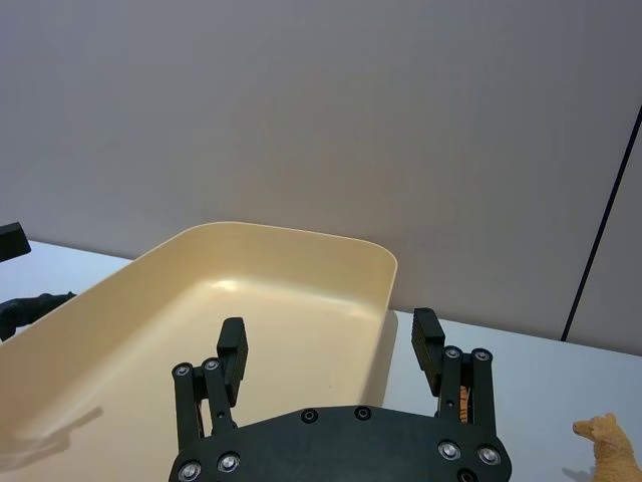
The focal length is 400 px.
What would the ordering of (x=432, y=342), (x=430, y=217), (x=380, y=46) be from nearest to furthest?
(x=432, y=342)
(x=380, y=46)
(x=430, y=217)

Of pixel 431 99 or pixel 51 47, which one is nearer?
pixel 431 99

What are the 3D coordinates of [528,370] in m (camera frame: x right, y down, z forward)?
(0.198, 0.122, 0.373)

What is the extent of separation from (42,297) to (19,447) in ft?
0.490

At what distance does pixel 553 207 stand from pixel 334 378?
10.04 inches

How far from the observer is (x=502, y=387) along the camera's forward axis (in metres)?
0.354

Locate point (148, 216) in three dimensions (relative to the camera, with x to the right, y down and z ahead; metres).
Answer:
(-0.222, -0.033, 0.512)

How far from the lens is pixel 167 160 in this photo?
0.466 metres

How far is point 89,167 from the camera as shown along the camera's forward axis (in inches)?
19.85

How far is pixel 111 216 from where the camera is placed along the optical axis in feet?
1.739

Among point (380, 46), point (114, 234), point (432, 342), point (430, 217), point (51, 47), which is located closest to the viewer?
point (432, 342)

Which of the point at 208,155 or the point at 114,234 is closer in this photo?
the point at 208,155

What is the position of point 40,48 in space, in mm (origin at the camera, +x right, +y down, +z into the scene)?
(-320, -221, 449)

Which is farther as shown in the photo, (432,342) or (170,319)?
(170,319)

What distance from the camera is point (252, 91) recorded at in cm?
40.0

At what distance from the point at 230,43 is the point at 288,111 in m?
0.086

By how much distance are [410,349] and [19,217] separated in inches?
23.14

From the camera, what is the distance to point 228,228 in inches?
18.44

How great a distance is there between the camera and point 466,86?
0.341 m

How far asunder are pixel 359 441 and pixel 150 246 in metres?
0.492

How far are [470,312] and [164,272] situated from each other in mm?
335

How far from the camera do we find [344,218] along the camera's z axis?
1.416 ft

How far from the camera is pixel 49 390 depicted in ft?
0.998
